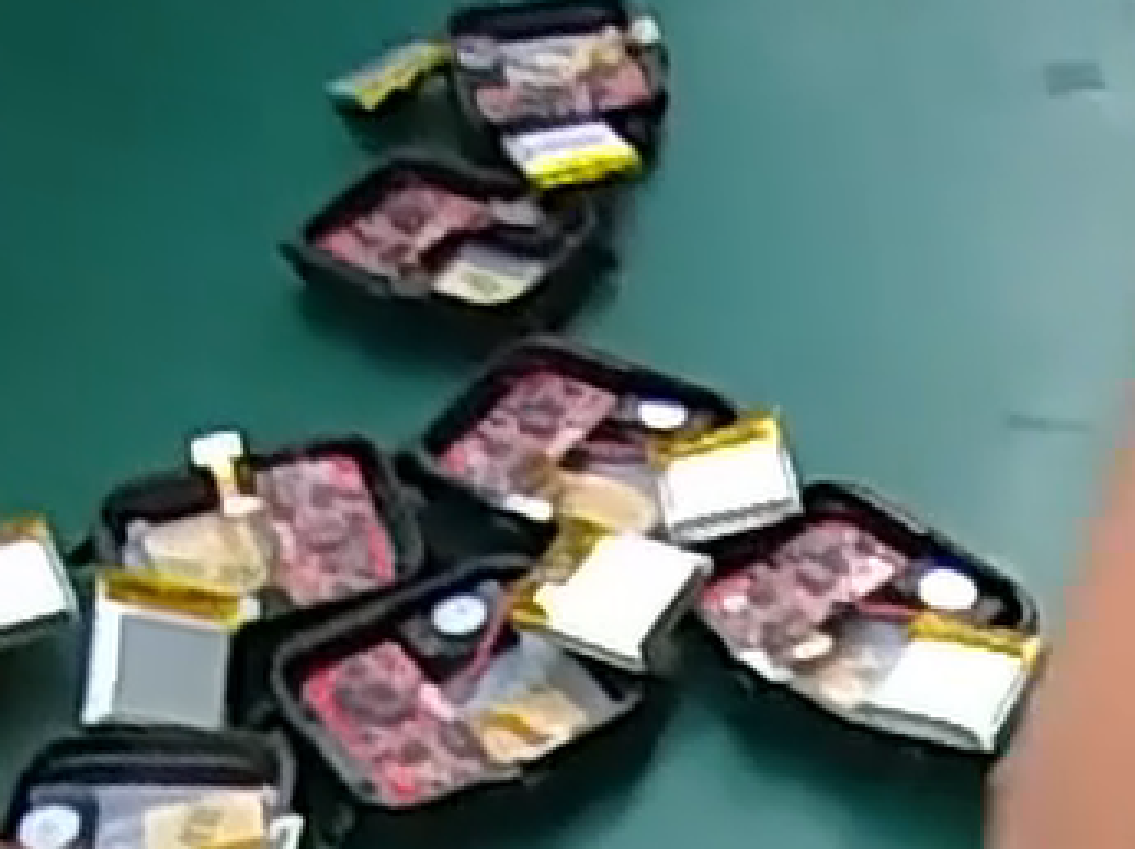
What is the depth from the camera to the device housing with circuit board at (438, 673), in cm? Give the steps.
Opposite edges: (351, 809), (644, 675)
Physical span across the view ≈ 4.3 cm
Span in pixels = √((644 − 351)² + (809 − 675)²) = 322 px
Focal length ≈ 2560 px
Depth = focal length × physical span / span in pixels = 2560 × 4.3 / 322 = 34.2 cm
